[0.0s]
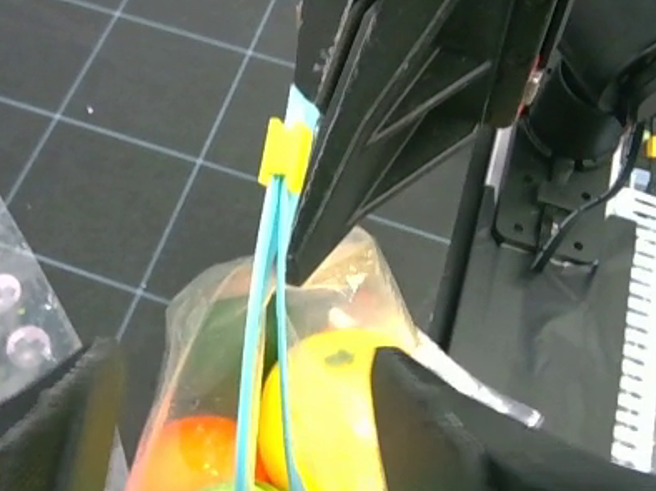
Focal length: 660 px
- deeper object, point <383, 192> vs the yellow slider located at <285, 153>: point <383, 192>
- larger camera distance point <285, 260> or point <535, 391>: point <535, 391>
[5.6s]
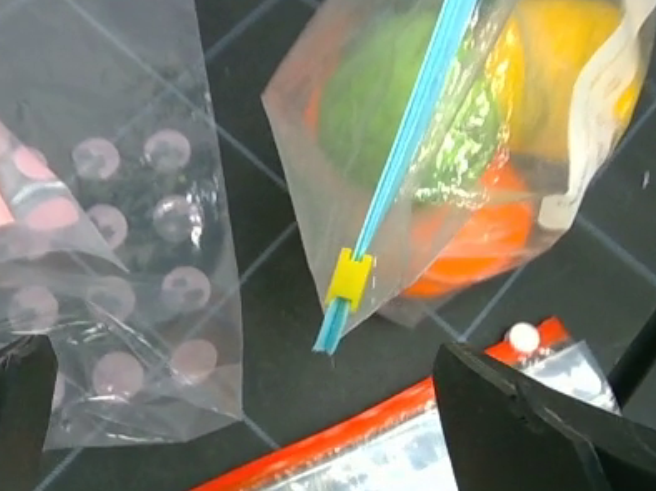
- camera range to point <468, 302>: 36.2cm
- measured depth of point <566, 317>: 36.9cm
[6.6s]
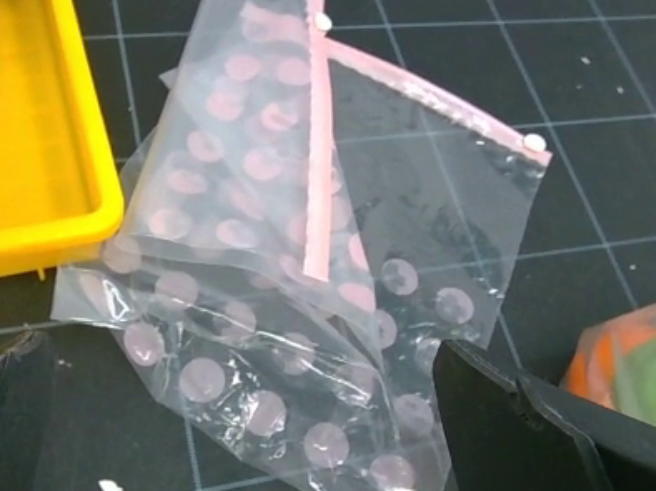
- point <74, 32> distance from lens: 38.0cm
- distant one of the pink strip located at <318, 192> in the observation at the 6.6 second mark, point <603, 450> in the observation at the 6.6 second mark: the pink strip located at <318, 192> in the observation at the 6.6 second mark
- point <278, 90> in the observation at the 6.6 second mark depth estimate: 46.3cm
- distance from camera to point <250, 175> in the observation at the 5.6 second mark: 36.7cm
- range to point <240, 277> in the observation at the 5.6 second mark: 34.7cm
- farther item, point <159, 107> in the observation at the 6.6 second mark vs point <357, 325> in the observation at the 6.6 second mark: point <159, 107> in the observation at the 6.6 second mark
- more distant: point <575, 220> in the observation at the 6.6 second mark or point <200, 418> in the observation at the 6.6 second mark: point <575, 220> in the observation at the 6.6 second mark
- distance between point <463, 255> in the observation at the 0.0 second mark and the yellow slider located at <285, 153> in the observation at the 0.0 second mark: 30.7cm
